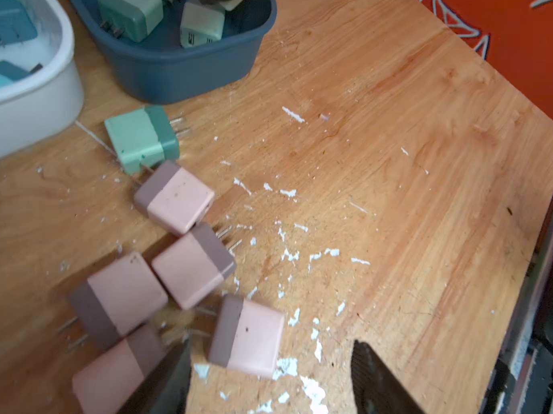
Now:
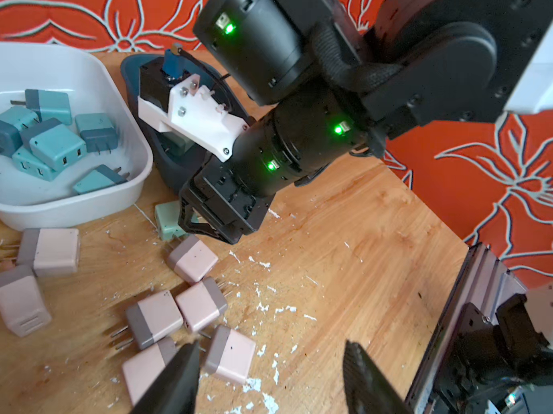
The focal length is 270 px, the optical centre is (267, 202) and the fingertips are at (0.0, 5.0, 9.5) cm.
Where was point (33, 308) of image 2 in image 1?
out of view
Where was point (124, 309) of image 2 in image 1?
[69, 291]
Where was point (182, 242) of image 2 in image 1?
[153, 175]
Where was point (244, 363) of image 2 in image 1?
[269, 345]
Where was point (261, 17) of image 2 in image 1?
out of view
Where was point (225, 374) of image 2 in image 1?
[241, 369]
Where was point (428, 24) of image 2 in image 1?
out of view
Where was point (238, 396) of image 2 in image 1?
[266, 387]
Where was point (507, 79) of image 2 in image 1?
out of view
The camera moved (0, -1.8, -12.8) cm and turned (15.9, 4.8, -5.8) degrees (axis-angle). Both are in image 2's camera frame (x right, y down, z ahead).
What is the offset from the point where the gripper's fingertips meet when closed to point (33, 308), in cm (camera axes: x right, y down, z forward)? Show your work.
In image 1: out of view, so can't triangulate
Depth ≈ 22.3 cm
Right of the camera ≈ -19.4 cm
Down from the camera ≈ 8.2 cm
From the fingertips = (right, down, depth) - fingertips = (-19.4, 8.2, 22.3) - (0.0, 5.0, 9.5) = (-19.4, 3.2, 12.8) cm
Between the fingers? no
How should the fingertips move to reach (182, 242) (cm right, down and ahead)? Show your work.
In image 1: (153, 175)
Lens distortion: small
Corrected for the turn = (153, 175) rotated by (-15.9, -4.8, 5.8) degrees = (124, 238)
Parallax in x = 124 - 182 = -58 px
Pixels from centre = 124 - 267 = -143 px
Depth = (focal length * move right - pixels from centre * move ahead) / parallax = (270 * 0 - (-143) * (-12.8)) / (-58) = (0 - 1830.4) / (-58) = -1830.4 / (-58) = 31.6 cm
Right of the camera ≈ -9.9 cm
Down from the camera ≈ 4.4 cm
From the fingertips = (right, down, depth) - fingertips = (-9.9, 4.4, 31.6) - (0.0, 5.0, 9.5) = (-9.9, -0.6, 22.1) cm
Between the fingers? no
